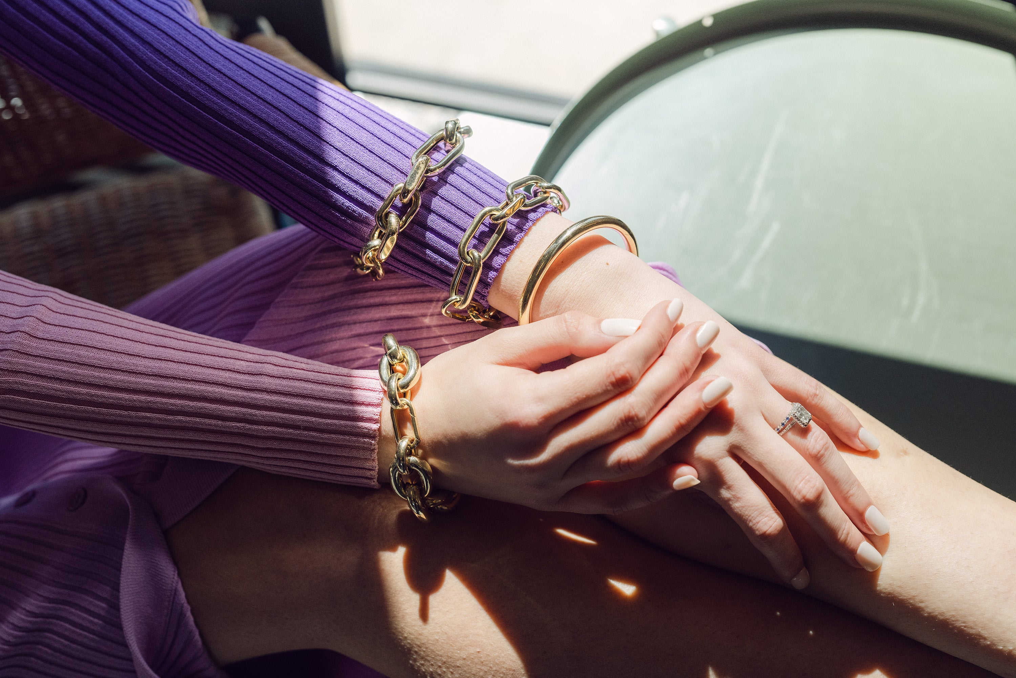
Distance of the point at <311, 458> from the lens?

32.3cm.

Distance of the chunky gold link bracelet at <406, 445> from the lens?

31.2cm.

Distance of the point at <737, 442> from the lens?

28.9cm.

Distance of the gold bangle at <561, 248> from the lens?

32.2cm.

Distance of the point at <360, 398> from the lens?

31.9cm.

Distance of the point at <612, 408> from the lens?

28.3cm.

